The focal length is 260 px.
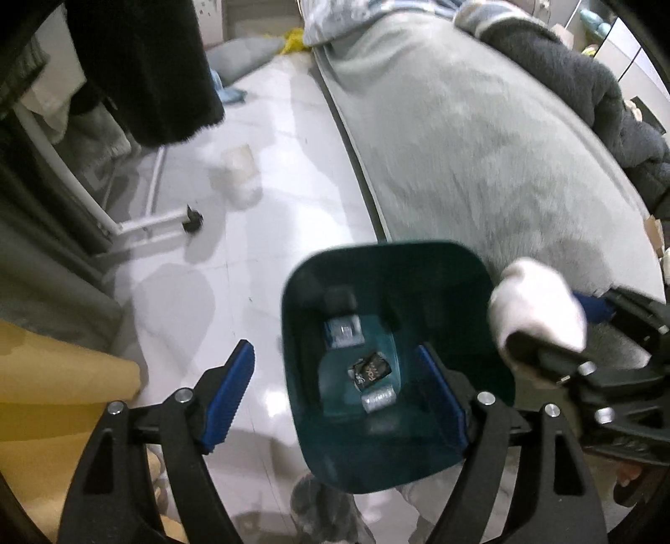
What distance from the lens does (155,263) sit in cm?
47.3

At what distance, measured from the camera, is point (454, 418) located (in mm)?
67

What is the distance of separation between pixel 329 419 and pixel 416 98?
544 mm

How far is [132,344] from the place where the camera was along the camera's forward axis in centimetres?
40.8

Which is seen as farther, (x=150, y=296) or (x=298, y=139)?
(x=298, y=139)

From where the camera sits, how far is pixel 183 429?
55 millimetres

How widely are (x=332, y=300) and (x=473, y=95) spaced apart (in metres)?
0.344

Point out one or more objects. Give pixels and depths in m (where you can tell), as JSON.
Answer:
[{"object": "dark teal trash bin", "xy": [482, 285], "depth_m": 0.247}, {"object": "clear cup", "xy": [241, 172]}, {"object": "black crumpled packet", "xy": [373, 371], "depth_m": 0.444}]

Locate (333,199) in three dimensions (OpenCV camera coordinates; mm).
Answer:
(0, -181, 588)

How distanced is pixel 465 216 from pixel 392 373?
324 mm

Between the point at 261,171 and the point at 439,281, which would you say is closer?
the point at 439,281

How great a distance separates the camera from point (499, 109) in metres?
0.187

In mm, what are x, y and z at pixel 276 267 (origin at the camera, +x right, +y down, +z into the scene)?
(-115, -20, 511)

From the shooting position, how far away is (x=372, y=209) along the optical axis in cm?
59.3

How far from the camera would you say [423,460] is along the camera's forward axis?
7.47 inches

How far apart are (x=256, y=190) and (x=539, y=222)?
0.564 meters

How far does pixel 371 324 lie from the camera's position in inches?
18.78

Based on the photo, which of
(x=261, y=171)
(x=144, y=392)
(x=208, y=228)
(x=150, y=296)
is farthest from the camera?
(x=261, y=171)
